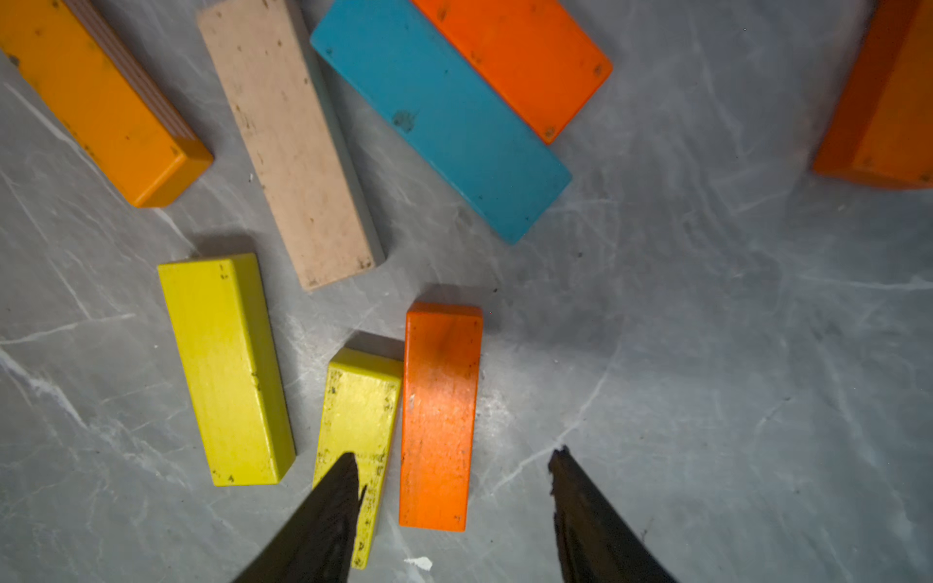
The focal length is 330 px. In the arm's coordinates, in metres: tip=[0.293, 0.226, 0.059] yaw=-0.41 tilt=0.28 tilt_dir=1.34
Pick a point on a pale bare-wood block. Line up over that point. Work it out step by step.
Pale bare-wood block: at (287, 142)
Spot straight below the gripper: (463, 407)
Error right in the picture ≈ -0.061 m
Error up in the picture ≈ 0.091 m
Picture right, in the arm's axes = (cos(yaw), sin(yaw)) = (cos(-0.41), sin(-0.41)) = (0.917, -0.399)
Picture up, in the arm's axes = (-sin(yaw), cos(yaw)) = (0.399, 0.917)
Move = error right × picture right + error up × picture up = -0.061 × (0.917, -0.399) + 0.091 × (0.399, 0.917) = (-0.020, 0.108) m
Target = tip + move = (0.293, 0.226) + (-0.020, 0.108) = (0.273, 0.334) m
Length of the move = √((-0.020)² + 0.108²) = 0.110 m
Lined up to begin with (within 0.02 m)? 0.110 ≥ 0.02, so no
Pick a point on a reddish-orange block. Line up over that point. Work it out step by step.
Reddish-orange block: at (438, 414)
Spot straight below the gripper: (463, 407)
Error right in the picture ≈ -0.010 m
Error up in the picture ≈ -0.003 m
Picture right, in the arm's axes = (cos(yaw), sin(yaw)) = (cos(-0.41), sin(-0.41)) = (0.917, -0.399)
Picture up, in the arm's axes = (-sin(yaw), cos(yaw)) = (0.399, 0.917)
Move = error right × picture right + error up × picture up = -0.010 × (0.917, -0.399) + (-0.003) × (0.399, 0.917) = (-0.010, 0.001) m
Target = tip + move = (0.293, 0.226) + (-0.010, 0.001) = (0.283, 0.227) m
Length of the move = √((-0.010)² + 0.001²) = 0.010 m
Lined up to begin with (within 0.02 m)? 0.010 < 0.02, so yes
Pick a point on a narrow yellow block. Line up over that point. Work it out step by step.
Narrow yellow block: at (360, 399)
Spot straight below the gripper: (463, 407)
Error right in the picture ≈ -0.041 m
Error up in the picture ≈ 0.002 m
Picture right, in the arm's axes = (cos(yaw), sin(yaw)) = (cos(-0.41), sin(-0.41)) = (0.917, -0.399)
Picture up, in the arm's axes = (-sin(yaw), cos(yaw)) = (0.399, 0.917)
Move = error right × picture right + error up × picture up = -0.041 × (0.917, -0.399) + 0.002 × (0.399, 0.917) = (-0.037, 0.018) m
Target = tip + move = (0.293, 0.226) + (-0.037, 0.018) = (0.256, 0.244) m
Length of the move = √((-0.037)² + 0.018²) = 0.041 m
Lined up to begin with (within 0.02 m)? 0.041 ≥ 0.02, so no
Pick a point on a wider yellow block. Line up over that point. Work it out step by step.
Wider yellow block: at (227, 368)
Spot straight below the gripper: (463, 407)
Error right in the picture ≈ -0.093 m
Error up in the picture ≈ 0.013 m
Picture right, in the arm's axes = (cos(yaw), sin(yaw)) = (cos(-0.41), sin(-0.41)) = (0.917, -0.399)
Picture up, in the arm's axes = (-sin(yaw), cos(yaw)) = (0.399, 0.917)
Move = error right × picture right + error up × picture up = -0.093 × (0.917, -0.399) + 0.013 × (0.399, 0.917) = (-0.080, 0.049) m
Target = tip + move = (0.293, 0.226) + (-0.080, 0.049) = (0.213, 0.275) m
Length of the move = √((-0.080)² + 0.049²) = 0.094 m
Lined up to begin with (within 0.02 m)? 0.094 ≥ 0.02, so no
